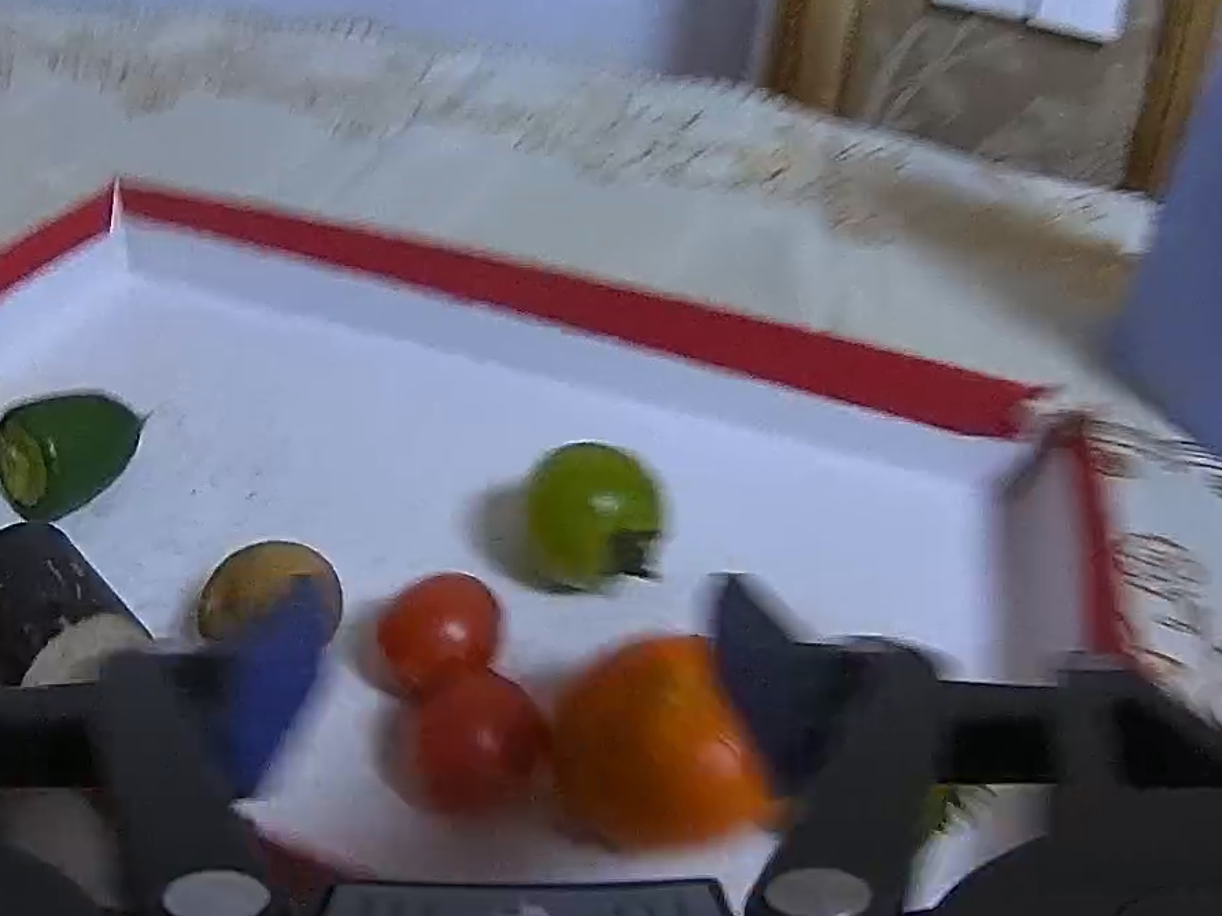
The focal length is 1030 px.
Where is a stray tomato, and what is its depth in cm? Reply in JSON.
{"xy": [443, 621], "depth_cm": 19.9}
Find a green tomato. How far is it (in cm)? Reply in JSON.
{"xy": [595, 523], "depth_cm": 22.3}
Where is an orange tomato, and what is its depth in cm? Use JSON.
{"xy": [656, 764], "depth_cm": 16.7}
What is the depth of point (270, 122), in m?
0.489
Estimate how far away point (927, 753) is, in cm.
7.2
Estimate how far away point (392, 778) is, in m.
0.189
